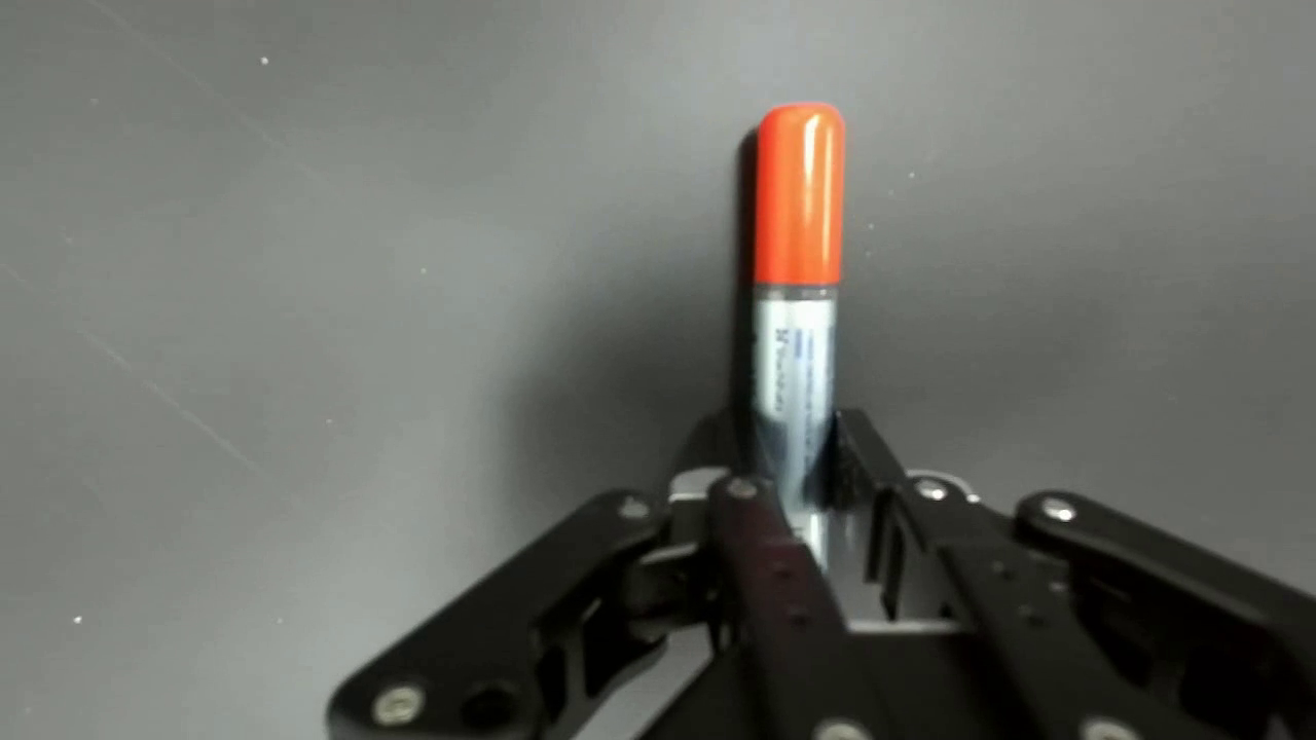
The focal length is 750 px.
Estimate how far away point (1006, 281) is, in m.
0.18
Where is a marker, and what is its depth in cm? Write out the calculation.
Pixel: (802, 130)
Edge pixels: (755, 333), (834, 336)
Apparent size = √((834 - 755)² + (336 - 333)²) = 79 px
Physical size ≈ 1.7 cm
Distance = focal length · physical size / apparent size = 750 · 1.7 / 79 = 16.1 cm
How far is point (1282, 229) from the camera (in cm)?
18.4
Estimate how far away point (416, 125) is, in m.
0.16
